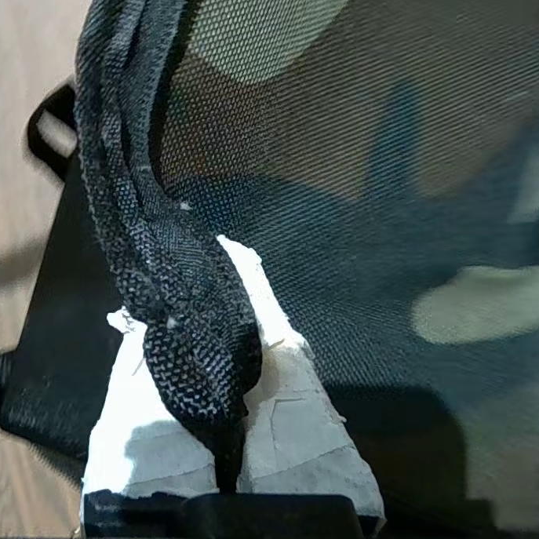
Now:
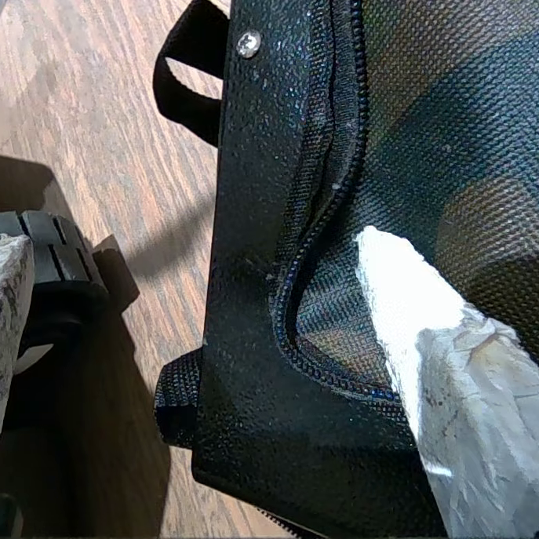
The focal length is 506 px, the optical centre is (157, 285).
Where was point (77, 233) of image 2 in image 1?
out of view
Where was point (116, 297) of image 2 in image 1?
out of view
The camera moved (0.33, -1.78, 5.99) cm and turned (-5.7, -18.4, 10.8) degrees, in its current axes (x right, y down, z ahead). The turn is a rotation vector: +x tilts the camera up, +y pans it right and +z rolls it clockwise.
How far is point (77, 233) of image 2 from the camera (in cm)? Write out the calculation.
In image 1: out of view, so can't triangulate
Estimated depth: about 35.1 cm
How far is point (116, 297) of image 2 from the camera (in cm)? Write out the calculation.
In image 1: out of view, so can't triangulate
Estimated depth: about 35.3 cm
